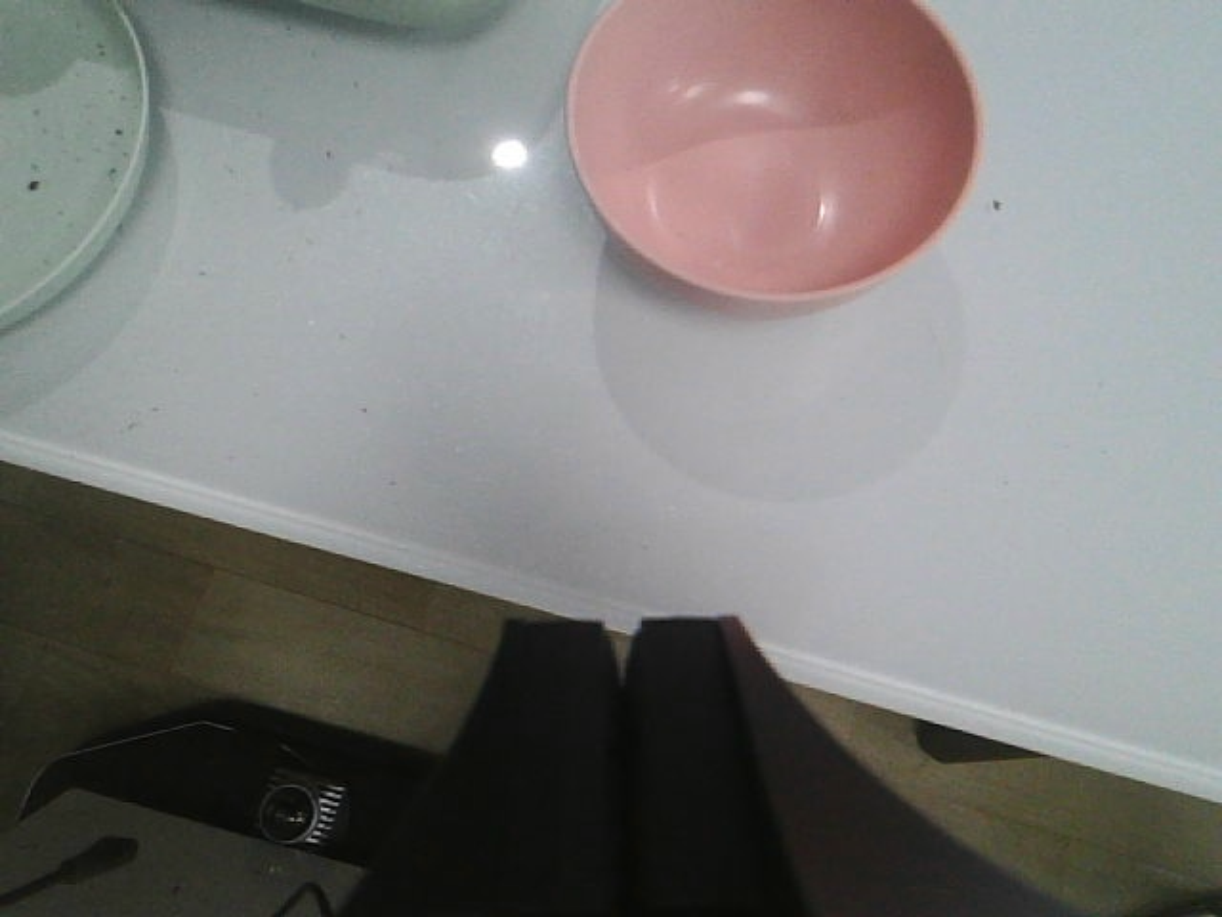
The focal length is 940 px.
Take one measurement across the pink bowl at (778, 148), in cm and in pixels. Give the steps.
Physical size ≈ 13.0 cm
Opposite edges: (571, 149), (976, 149)
Size in the image = 976 - 571 = 405 px
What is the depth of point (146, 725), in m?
1.022
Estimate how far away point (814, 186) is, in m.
0.352
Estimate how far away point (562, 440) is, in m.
0.334
